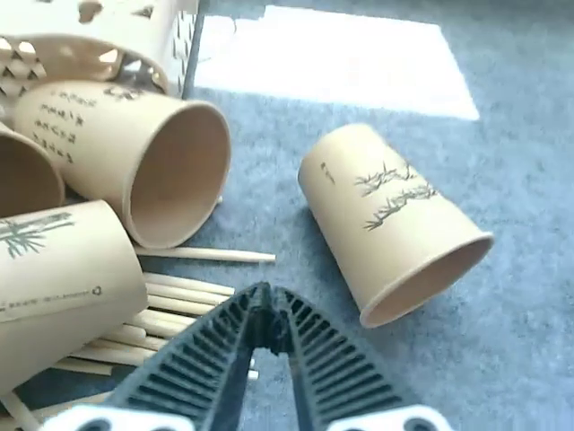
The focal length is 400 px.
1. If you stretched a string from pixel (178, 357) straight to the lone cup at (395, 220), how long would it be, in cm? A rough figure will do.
~12 cm
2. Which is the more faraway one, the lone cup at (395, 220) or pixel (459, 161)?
pixel (459, 161)
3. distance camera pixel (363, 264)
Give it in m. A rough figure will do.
~0.18 m
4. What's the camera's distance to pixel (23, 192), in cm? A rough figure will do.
~19 cm
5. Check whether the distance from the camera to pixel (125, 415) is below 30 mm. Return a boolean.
false
